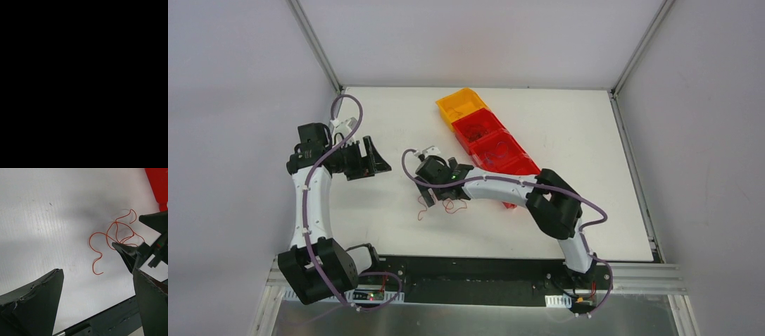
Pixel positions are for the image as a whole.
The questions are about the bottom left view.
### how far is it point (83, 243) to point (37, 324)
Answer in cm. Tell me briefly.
The real-world distance between point (83, 243) and point (37, 324) is approximately 23.8 cm.

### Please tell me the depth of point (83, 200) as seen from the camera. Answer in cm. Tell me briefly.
The camera is separated from point (83, 200) by 30.1 cm.

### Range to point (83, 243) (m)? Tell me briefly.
The depth of point (83, 243) is 0.321 m.

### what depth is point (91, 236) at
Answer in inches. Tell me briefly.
From where the picture was taken, point (91, 236) is about 12.9 in away.

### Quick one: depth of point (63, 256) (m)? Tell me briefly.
The depth of point (63, 256) is 0.305 m.

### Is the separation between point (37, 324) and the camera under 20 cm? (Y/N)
Y

